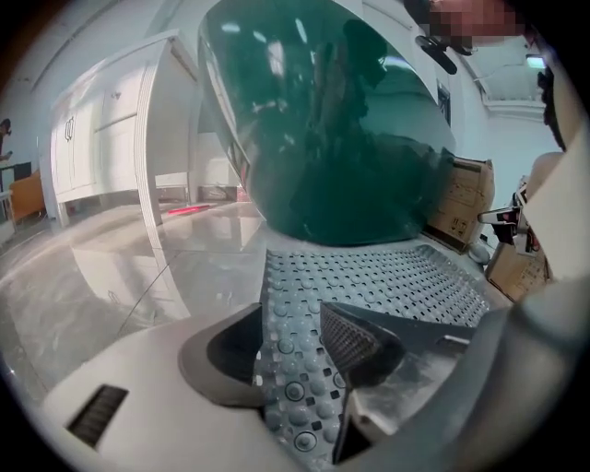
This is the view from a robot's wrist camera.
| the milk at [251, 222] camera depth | Not visible |
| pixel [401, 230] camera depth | 49 centimetres |
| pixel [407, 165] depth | 31 centimetres |
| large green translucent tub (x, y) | [323, 120] |
